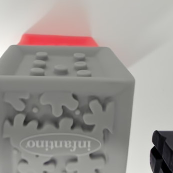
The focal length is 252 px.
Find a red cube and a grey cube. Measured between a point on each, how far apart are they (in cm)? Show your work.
Red cube: pixel (57, 40), depth ≈ 18.5 cm
Grey cube: pixel (60, 118), depth ≈ 10.2 cm
Difference across the image ≈ 4.1 cm
Depth difference = 18.5 - 10.2 = 8.3 cm
Total distance = sqrt(difference across the image^2 + depth difference^2) = sqrt(4.1^2 + 8.3^2) = 9.3 cm
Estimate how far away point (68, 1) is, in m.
0.187
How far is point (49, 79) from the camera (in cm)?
9.7
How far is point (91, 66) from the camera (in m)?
0.120
